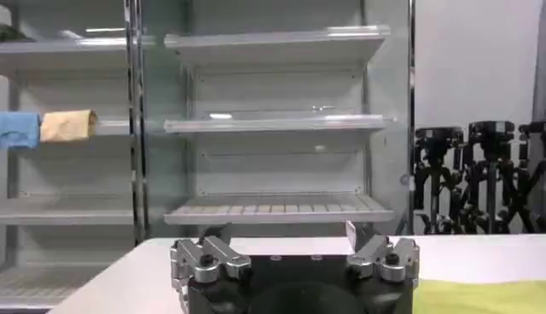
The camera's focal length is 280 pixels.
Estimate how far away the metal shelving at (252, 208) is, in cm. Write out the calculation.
True span: about 87.8 cm
Endpoints: (175, 210), (382, 207)
Span in the image = sqrt((382 - 175)^2 + (210 - 207)^2) = 207 px
Distance = focal length * true span / span in the image = 280 * 87.8 / 207 = 118.8 cm
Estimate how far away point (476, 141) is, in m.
1.269
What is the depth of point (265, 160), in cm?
146.8
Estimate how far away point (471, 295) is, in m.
0.393
